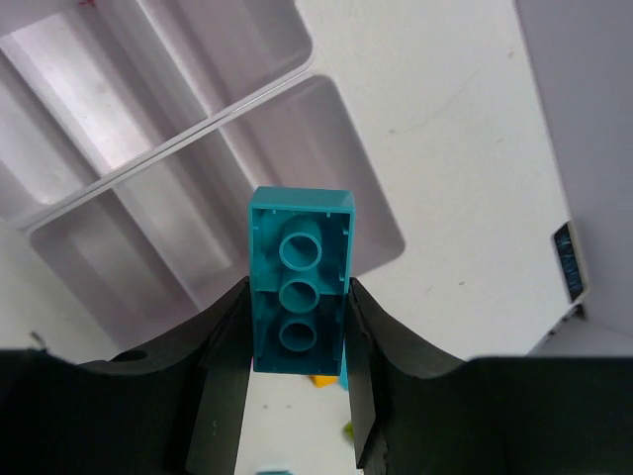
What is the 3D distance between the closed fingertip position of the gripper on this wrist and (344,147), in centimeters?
6.9

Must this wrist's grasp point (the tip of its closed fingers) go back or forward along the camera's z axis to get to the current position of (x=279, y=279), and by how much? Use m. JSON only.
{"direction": "back", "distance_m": 0.027}

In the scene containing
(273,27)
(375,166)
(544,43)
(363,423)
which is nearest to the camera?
(363,423)

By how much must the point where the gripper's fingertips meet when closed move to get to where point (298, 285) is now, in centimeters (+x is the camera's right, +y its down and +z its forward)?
(0.0, -0.3, -2.6)

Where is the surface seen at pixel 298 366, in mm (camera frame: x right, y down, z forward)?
(-6, 42, 132)

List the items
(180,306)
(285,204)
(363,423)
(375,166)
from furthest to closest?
(375,166) > (180,306) > (285,204) > (363,423)

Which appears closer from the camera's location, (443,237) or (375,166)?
(375,166)

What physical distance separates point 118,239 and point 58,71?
0.344 feet

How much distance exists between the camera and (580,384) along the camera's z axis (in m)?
0.032

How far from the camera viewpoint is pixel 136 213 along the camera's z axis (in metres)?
0.255

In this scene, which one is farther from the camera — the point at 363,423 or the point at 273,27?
the point at 273,27

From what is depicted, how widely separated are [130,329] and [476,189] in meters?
0.330

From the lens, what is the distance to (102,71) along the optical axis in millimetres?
234

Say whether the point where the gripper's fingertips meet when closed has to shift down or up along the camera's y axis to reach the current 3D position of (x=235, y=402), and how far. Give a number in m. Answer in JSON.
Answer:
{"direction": "down", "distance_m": 0.028}

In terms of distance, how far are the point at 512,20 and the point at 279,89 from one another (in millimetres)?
326

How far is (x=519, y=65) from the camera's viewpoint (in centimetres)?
37.9

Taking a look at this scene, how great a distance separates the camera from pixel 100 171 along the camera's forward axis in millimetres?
242

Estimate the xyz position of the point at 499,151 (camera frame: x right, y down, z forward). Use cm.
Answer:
(18.5, -9.2, 38.8)

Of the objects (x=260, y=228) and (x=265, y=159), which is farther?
(x=265, y=159)

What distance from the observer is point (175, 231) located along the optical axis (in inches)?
10.54

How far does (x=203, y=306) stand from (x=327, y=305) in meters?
0.183

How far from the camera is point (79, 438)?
0.143 feet

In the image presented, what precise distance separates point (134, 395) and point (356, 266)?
157 millimetres

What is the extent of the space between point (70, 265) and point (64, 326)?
4.1 centimetres

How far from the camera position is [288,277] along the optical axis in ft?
0.389

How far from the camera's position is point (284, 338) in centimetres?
12.6

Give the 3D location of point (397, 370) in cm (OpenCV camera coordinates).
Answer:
(1.3, 2.1, 6.4)
